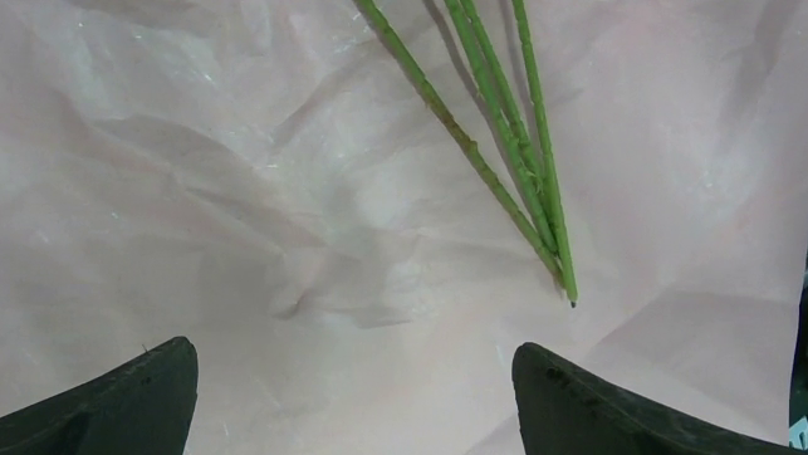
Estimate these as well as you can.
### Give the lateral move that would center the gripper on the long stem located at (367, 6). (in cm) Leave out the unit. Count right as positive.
+0.5

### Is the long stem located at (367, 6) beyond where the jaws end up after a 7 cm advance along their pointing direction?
yes

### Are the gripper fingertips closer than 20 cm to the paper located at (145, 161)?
yes

